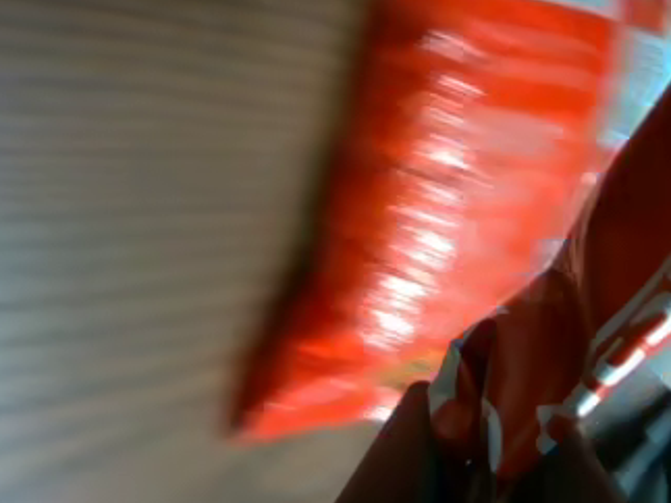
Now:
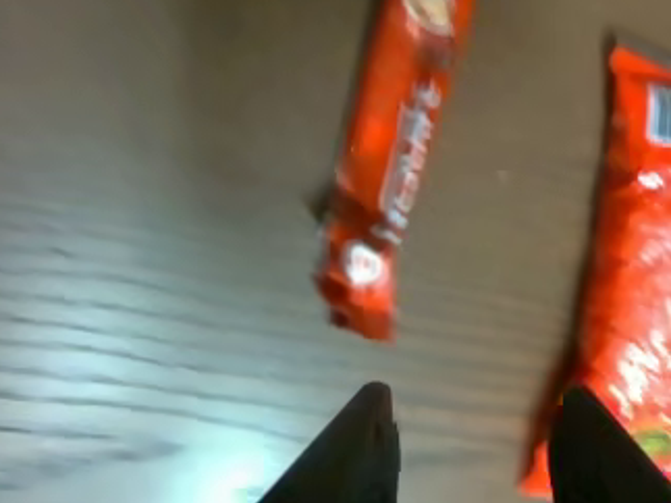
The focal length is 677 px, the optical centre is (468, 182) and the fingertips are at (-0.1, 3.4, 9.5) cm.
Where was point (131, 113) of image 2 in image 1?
out of view
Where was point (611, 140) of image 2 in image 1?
out of view
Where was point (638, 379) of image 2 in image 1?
[398, 318]
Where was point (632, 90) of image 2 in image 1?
out of view
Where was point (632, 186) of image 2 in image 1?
[425, 47]
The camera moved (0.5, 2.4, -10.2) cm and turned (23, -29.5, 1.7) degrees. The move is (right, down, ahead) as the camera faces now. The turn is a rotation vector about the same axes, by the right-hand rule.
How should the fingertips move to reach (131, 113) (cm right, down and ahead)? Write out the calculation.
In image 1: out of view, so can't triangulate
Depth ≈ 18.7 cm
Right of the camera = (x - centre x) * depth / focal length = (131 - 468) * 18.7 / 677 = -9.3 cm
Down from the camera = (y - centre y) * depth / focal length = (113 - 182) * 18.7 / 677 = -1.9 cm
From the fingertips = (right, down, depth) - fingertips = (-9.3, -1.9, 18.7) - (-0.1, 3.4, 9.5) = (-9.2, -5.3, 9.2) cm
Between the fingers? no
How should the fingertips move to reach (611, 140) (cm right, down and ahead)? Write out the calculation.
In image 1: out of view, so can't triangulate
Depth ≈ 23.4 cm
Right of the camera = (x - centre x) * depth / focal length = (611 - 468) * 23.4 / 677 = 4.9 cm
Down from the camera = (y - centre y) * depth / focal length = (140 - 182) * 23.4 / 677 = -1.5 cm
From the fingertips = (right, down, depth) - fingertips = (4.9, -1.5, 23.4) - (-0.1, 3.4, 9.5) = (5.0, -4.9, 13.9) cm
Between the fingers? no
